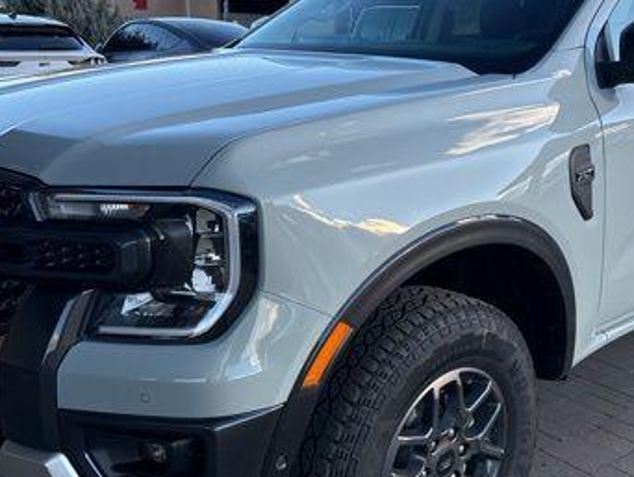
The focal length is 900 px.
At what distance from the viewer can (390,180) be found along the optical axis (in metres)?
2.20

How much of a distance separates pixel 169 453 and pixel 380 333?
0.57 metres

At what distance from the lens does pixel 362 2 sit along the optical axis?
12.0 feet

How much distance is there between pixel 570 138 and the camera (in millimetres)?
2657

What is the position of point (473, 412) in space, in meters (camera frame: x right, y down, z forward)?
(0.44, 0.49, 2.52)

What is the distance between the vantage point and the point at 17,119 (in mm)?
2353

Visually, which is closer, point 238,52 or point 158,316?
point 158,316

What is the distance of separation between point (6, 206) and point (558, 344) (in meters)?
1.68

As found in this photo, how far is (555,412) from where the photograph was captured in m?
3.76

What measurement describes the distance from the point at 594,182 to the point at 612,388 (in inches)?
61.7

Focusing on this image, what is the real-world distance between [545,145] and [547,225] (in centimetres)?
23

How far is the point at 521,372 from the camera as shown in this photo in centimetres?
256

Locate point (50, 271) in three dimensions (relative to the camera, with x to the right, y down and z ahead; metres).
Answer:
(-0.58, 0.07, 2.04)

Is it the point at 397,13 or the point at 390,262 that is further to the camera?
the point at 397,13

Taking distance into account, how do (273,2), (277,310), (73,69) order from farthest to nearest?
(273,2) → (73,69) → (277,310)

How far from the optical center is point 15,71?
1061cm

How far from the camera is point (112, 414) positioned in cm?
198

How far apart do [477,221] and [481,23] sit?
107cm

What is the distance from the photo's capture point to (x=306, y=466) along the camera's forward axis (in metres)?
2.16

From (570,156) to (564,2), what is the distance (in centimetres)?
63

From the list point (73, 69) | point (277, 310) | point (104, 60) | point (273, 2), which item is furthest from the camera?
point (273, 2)

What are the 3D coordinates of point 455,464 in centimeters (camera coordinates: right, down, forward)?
(39, 63, 250)

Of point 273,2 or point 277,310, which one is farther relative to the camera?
point 273,2
